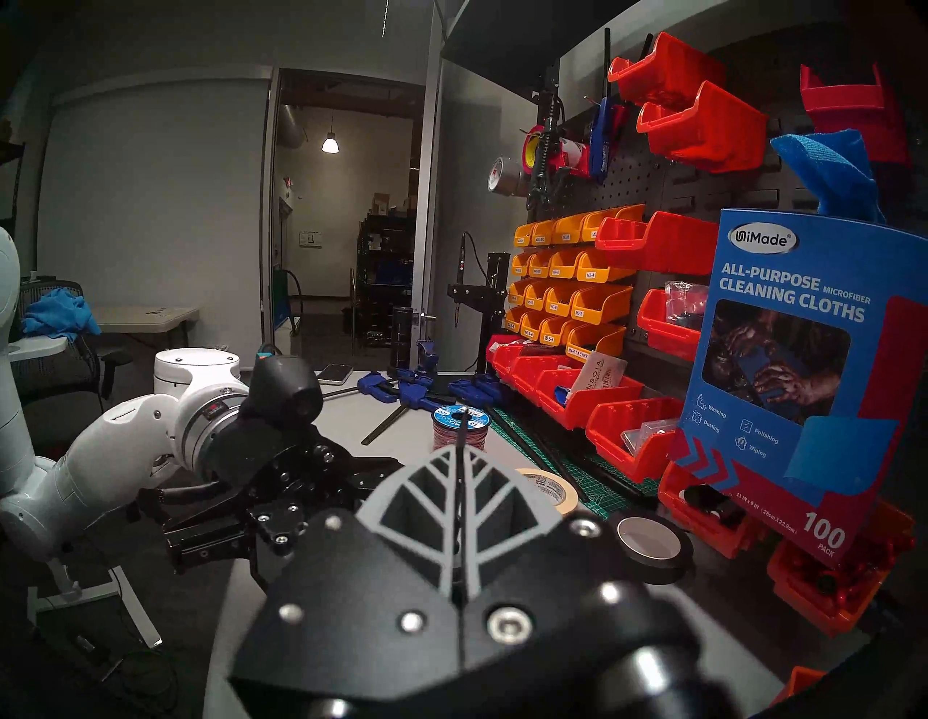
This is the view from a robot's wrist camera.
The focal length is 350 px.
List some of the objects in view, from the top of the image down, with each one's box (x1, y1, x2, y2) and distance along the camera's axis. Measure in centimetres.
1. red plastic bin: [608, 32, 725, 110]; 39.0 cm
2. red plastic bin: [637, 81, 767, 173]; 35.2 cm
3. red plastic bin: [596, 211, 718, 275]; 43.5 cm
4. yellow plastic bin: [576, 248, 636, 283]; 67.2 cm
5. yellow plastic bin: [570, 285, 633, 325]; 68.4 cm
6. red plastic bin: [637, 288, 700, 361]; 37.4 cm
7. yellow plastic bin: [565, 324, 626, 362]; 63.9 cm
8. red plastic bin: [511, 354, 580, 406]; 72.3 cm
9. red plastic bin: [536, 369, 644, 430]; 55.2 cm
10. red plastic bin: [586, 397, 683, 483]; 49.0 cm
11. wire spool: [432, 404, 490, 450]; 54.8 cm
12. green cutting mat: [491, 408, 659, 519]; 51.4 cm
13. red plastic bin: [658, 462, 769, 559]; 28.4 cm
14. wire spool: [517, 468, 579, 516]; 48.9 cm
15. black tape roll: [607, 508, 693, 585]; 38.3 cm

